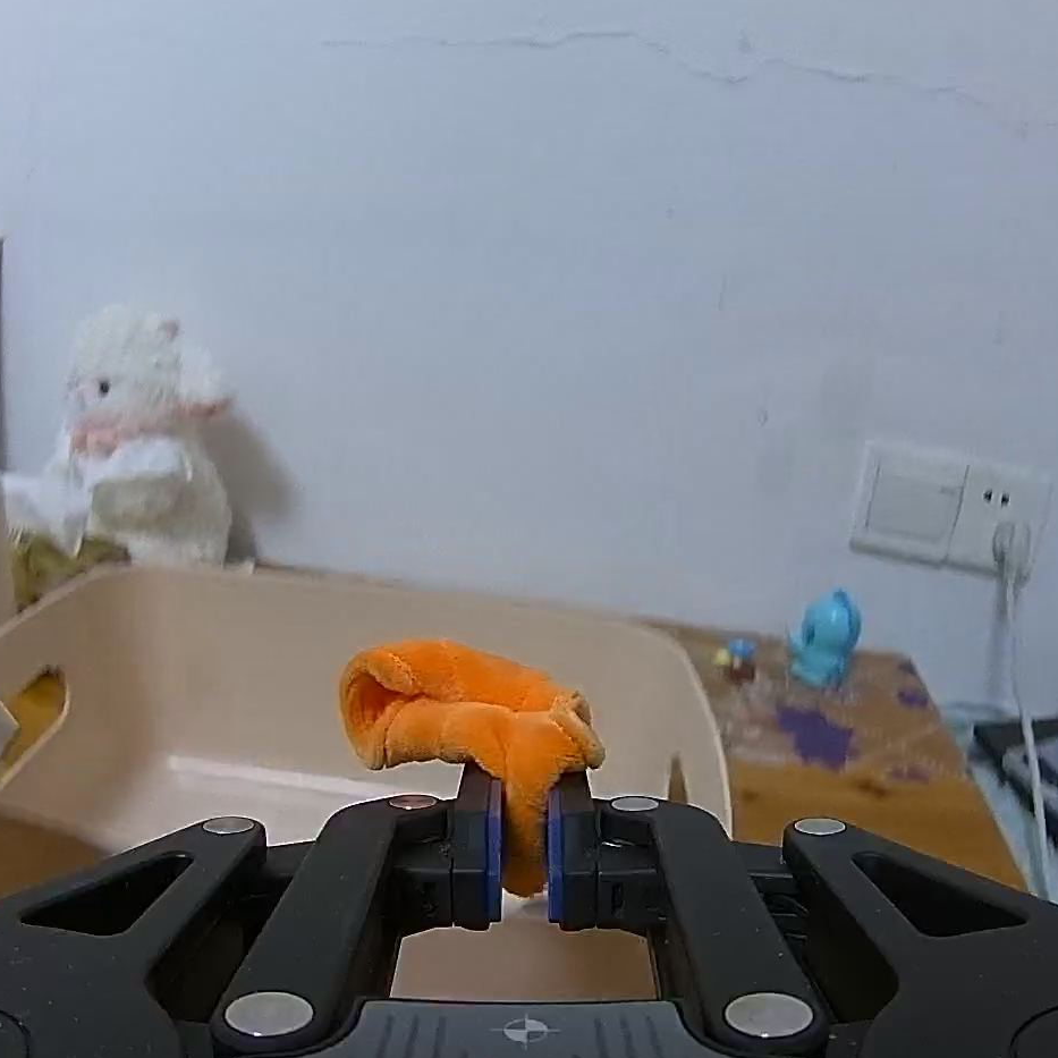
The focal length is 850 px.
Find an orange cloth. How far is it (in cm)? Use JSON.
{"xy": [413, 699], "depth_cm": 13.7}
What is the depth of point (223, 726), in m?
0.43
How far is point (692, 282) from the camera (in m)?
0.60
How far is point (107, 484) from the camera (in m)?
0.55
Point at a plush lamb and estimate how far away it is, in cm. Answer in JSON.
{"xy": [129, 474], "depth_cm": 55.8}
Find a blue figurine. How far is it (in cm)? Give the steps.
Position in the image: (828, 633)
Edges: (808, 684), (840, 588)
Apparent span = sqrt((840 - 808)^2 + (684 - 588)^2) = 101 px
Physical span: about 7.6 cm
Depth = focal length * physical span / apparent span = 850 * 7.6 / 101 = 64.0 cm
